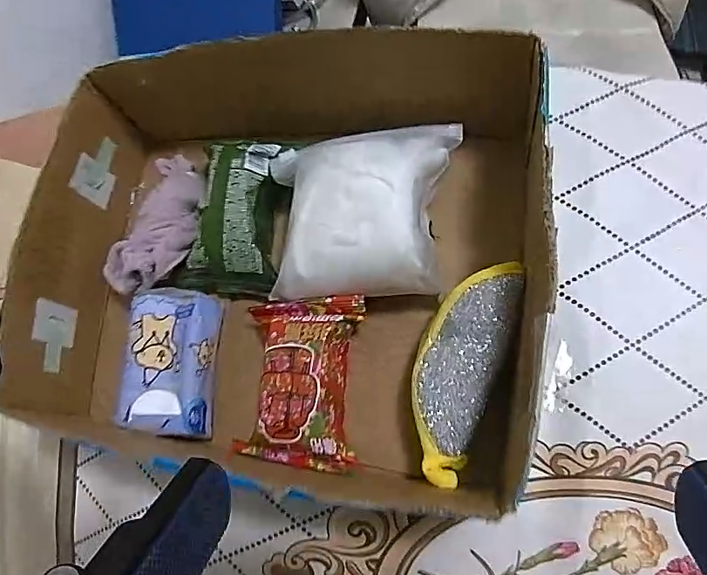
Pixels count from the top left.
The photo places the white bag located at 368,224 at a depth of 306mm.
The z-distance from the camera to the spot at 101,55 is 812mm.
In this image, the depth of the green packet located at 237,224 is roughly 345mm.
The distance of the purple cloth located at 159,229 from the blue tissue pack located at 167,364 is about 94mm.
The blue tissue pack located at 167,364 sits 349mm from the camera.
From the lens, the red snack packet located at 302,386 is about 309mm away.
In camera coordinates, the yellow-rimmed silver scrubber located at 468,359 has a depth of 286mm.
